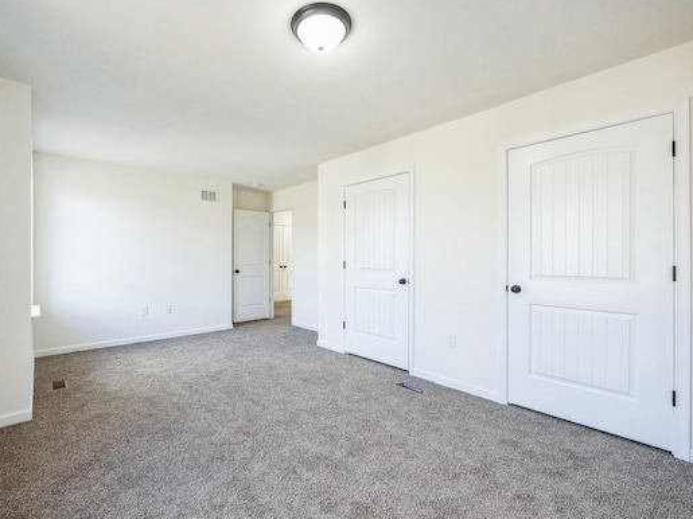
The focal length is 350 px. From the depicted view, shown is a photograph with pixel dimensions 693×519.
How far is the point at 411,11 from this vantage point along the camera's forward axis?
5.90ft

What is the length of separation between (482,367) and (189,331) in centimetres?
410

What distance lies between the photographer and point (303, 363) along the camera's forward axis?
3.92 m

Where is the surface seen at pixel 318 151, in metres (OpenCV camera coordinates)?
(-0.35, -1.28, 4.11)

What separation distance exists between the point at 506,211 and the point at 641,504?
194 centimetres

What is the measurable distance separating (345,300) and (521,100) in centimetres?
270

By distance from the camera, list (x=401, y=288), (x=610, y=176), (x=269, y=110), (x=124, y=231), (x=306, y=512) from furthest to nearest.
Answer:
1. (x=124, y=231)
2. (x=401, y=288)
3. (x=269, y=110)
4. (x=610, y=176)
5. (x=306, y=512)

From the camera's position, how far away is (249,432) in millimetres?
2383

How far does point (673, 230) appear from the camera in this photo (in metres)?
2.29

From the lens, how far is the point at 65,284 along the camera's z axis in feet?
13.4

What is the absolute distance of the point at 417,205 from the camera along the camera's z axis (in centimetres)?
360

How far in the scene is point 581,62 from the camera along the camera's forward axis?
7.78ft

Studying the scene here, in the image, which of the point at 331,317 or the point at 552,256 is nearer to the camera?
the point at 552,256

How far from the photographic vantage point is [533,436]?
8.16 ft

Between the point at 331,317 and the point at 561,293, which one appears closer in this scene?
the point at 561,293

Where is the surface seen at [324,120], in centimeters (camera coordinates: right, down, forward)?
(-21, -127, 317)

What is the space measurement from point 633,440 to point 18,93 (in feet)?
15.9

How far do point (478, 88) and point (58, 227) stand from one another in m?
4.78

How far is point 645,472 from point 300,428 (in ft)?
6.60

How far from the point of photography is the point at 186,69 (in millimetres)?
2242

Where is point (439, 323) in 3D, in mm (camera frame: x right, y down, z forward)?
(864, 610, 3439)

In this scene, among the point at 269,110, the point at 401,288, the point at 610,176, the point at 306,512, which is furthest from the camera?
the point at 401,288
